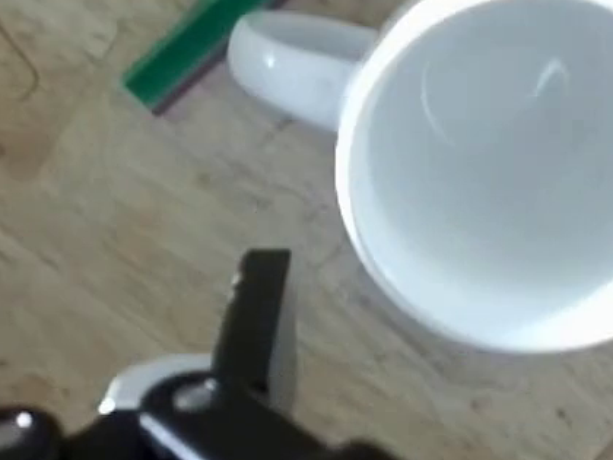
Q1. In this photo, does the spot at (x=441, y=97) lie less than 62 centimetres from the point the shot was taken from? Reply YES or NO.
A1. YES

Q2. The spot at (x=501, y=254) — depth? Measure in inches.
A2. About 12.8 inches from the camera.

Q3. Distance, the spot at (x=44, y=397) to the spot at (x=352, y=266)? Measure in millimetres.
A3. approx 122 millimetres

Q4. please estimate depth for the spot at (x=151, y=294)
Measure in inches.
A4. Estimated at 14.9 inches.

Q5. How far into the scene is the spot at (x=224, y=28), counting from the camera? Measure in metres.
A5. 0.342 metres from the camera.

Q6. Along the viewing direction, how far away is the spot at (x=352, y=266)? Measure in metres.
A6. About 0.372 metres from the camera.

